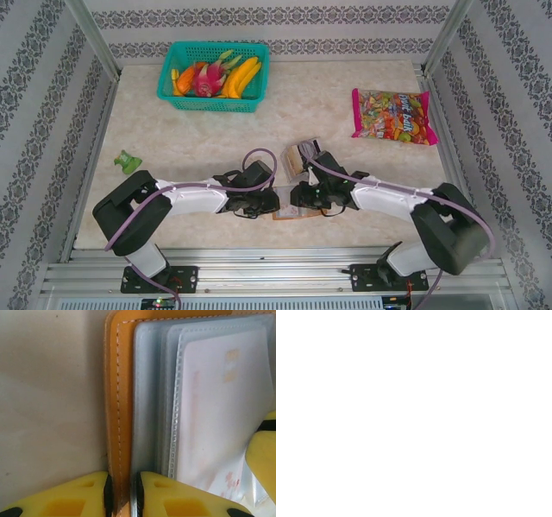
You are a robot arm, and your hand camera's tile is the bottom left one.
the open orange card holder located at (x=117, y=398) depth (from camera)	7.7 centimeters
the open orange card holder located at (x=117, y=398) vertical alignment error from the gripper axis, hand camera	3.7 centimeters up
